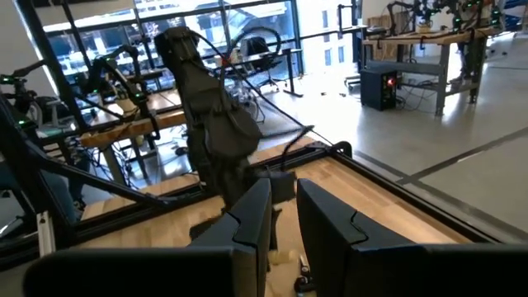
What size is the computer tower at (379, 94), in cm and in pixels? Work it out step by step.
Physical span ~ 52.5 cm
Endpoints: (379, 68), (379, 110)
Span in the image = 110 - 68 = 42 px
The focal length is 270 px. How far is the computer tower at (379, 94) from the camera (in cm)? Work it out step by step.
Distance from the camera = focal length * physical span / span in the image = 270 * 52.5 / 42 = 337.5 cm
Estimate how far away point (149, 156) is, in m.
2.894
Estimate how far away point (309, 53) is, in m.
4.981
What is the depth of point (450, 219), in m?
0.498
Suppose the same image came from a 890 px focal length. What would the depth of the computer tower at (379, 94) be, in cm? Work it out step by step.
Distance from the camera = focal length * physical span / span in the image = 890 * 52.5 / 42 = 1112.5 cm
